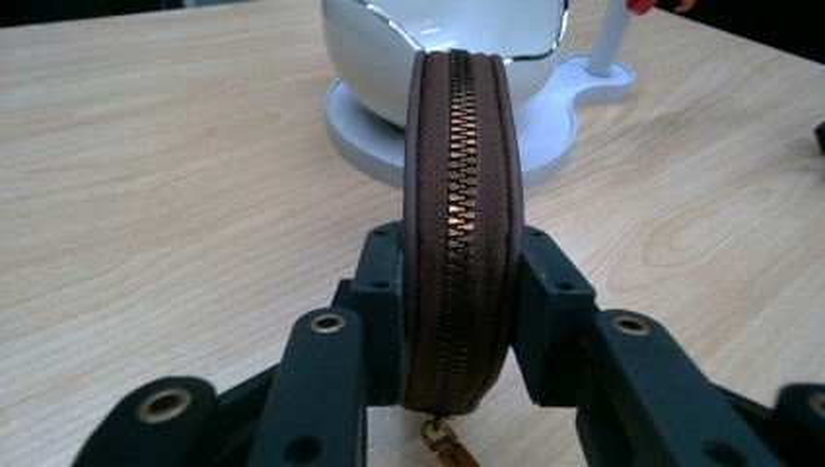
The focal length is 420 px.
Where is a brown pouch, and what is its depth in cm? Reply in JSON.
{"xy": [462, 172], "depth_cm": 8.7}
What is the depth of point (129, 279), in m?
0.186
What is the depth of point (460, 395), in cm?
9.5
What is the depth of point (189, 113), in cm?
28.3
